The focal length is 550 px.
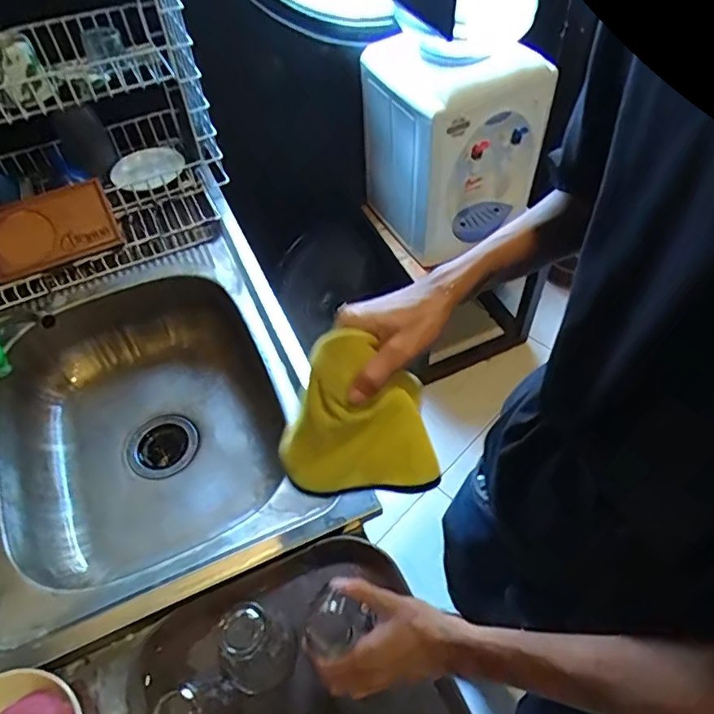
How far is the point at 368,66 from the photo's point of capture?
3.851ft

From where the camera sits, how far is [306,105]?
1245 millimetres

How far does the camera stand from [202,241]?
3.176 feet

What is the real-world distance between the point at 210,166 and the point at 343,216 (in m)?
0.466

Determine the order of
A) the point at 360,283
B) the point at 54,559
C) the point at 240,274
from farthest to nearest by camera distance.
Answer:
the point at 360,283 > the point at 240,274 > the point at 54,559

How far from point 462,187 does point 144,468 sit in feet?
2.944

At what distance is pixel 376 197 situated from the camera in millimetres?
1410

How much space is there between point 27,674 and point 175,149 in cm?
95.7

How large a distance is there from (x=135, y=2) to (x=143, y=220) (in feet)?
1.243

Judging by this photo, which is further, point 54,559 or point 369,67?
point 369,67

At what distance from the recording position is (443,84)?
1278 millimetres

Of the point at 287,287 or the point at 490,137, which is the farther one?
the point at 287,287

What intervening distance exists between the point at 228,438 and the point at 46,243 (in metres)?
0.490

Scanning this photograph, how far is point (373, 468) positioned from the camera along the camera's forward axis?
0.476 meters

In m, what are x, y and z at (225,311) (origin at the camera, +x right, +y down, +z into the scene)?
(-0.231, -0.079, 0.966)

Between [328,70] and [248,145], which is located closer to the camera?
[248,145]

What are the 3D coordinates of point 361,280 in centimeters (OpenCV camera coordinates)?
(1.2, -21.2, 152.0)

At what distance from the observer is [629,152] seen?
28.0 cm

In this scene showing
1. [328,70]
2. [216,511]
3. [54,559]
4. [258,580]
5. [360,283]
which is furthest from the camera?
[360,283]

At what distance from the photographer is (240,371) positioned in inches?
38.25

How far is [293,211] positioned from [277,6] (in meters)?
0.405

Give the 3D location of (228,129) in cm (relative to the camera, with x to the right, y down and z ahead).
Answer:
(-23.6, -41.8, 101.2)

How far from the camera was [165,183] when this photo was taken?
98.7 centimetres
